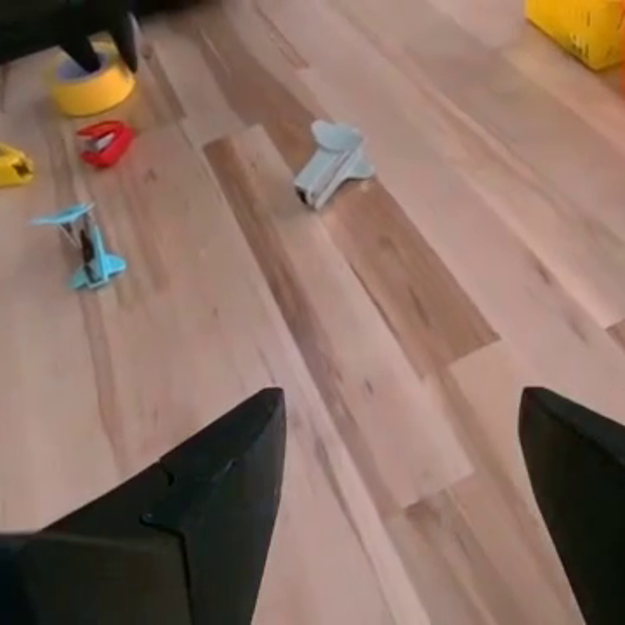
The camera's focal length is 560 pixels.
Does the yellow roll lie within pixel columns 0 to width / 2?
yes
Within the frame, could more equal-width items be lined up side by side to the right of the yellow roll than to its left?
yes
